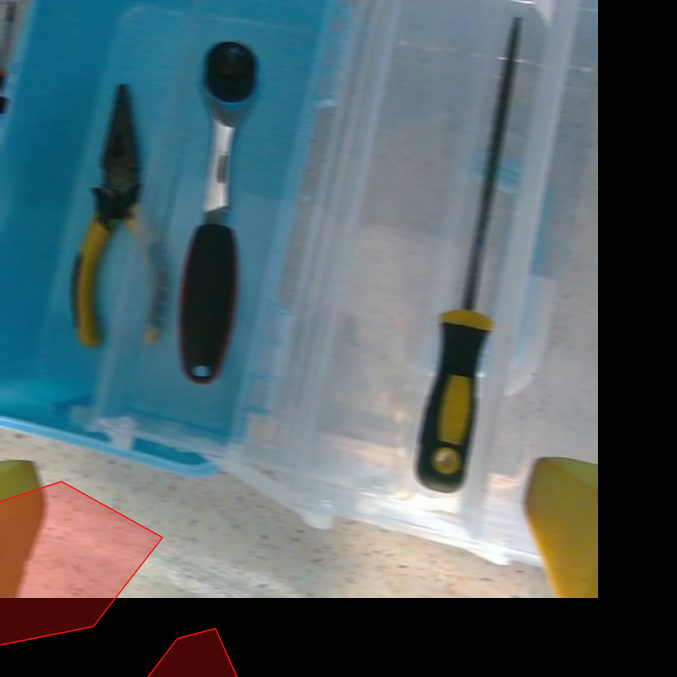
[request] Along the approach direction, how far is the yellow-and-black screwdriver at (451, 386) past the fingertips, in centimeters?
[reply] Approximately 6.4 cm.
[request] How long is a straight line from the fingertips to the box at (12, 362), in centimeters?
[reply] Approximately 23.6 cm.
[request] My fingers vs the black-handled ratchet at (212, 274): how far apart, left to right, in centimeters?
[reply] Left by 2.9 cm.
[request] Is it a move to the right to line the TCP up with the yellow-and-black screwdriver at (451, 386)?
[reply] Yes.
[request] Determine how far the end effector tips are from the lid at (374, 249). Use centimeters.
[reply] Approximately 21.5 cm.
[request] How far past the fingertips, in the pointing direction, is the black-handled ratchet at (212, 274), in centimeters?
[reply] Approximately 12.2 cm.
